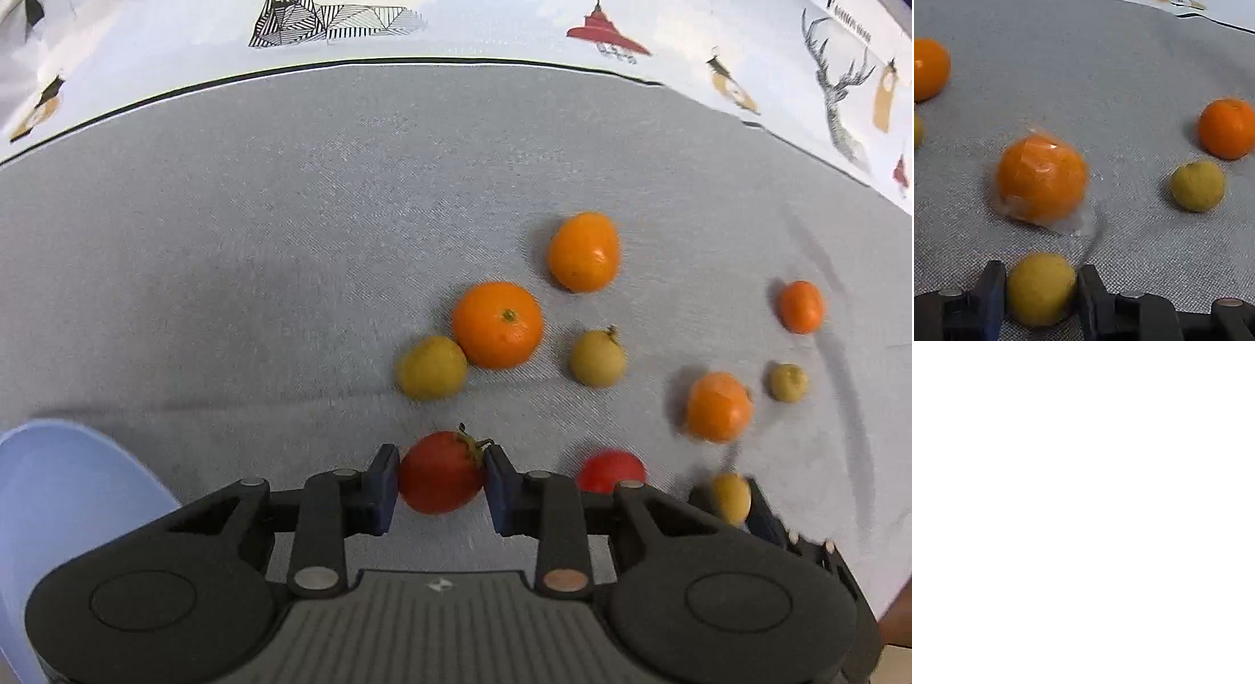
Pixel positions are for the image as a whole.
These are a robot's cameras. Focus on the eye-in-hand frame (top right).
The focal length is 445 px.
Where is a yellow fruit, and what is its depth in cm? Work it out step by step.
Pixel: (1041, 288)
Opposite edges: (1042, 252), (1042, 328)
Apparent size = 328 − 252 = 76 px
Physical size ≈ 2.3 cm
Depth = focal length × physical size ÷ apparent size = 445 × 2.3 ÷ 76 = 13.5 cm
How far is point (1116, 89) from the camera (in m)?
0.269
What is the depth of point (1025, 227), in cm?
18.3
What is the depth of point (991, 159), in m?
0.211
